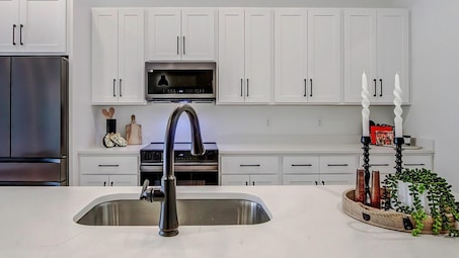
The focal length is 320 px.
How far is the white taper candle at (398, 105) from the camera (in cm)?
112.9
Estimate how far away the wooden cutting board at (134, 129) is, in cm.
358.2
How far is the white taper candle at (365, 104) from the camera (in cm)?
118.6
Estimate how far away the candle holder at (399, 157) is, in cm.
109.8
